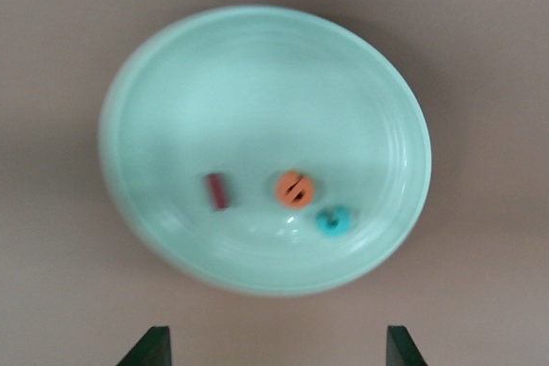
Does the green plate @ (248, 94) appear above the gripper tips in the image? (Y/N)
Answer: Y
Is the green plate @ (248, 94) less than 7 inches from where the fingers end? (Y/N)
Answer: Y
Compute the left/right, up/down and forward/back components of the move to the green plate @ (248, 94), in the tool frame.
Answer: 0.9 inches left, 4.6 inches up and 2.5 inches forward
